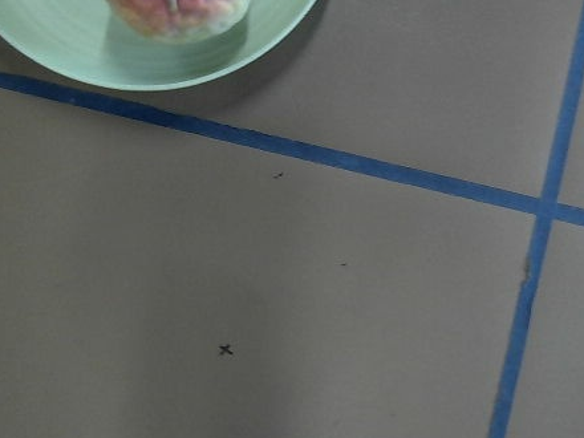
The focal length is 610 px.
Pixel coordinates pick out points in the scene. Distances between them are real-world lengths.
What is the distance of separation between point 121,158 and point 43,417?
158 millimetres

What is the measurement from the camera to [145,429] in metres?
0.37

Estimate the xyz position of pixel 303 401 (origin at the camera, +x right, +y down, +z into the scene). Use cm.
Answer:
(0.7, 10.8, 36.8)

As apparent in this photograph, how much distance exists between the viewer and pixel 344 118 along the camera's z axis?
14.41 inches

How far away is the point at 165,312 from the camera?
372 mm

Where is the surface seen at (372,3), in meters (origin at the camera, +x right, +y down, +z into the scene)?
(0.049, -0.131, 0.365)

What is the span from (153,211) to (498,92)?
0.720 feet

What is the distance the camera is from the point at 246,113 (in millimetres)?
369

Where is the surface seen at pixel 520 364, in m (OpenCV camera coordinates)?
(0.136, 0.087, 0.362)

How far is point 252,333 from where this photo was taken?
0.37 m

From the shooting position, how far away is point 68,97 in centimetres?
37.4

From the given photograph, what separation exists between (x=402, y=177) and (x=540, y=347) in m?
0.13

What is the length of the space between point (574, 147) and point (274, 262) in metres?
0.19

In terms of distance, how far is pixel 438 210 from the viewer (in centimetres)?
36.4

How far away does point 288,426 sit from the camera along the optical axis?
1.210 ft

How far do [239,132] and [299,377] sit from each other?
0.15 meters

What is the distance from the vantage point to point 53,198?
0.38 metres

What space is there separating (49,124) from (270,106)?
0.13 m
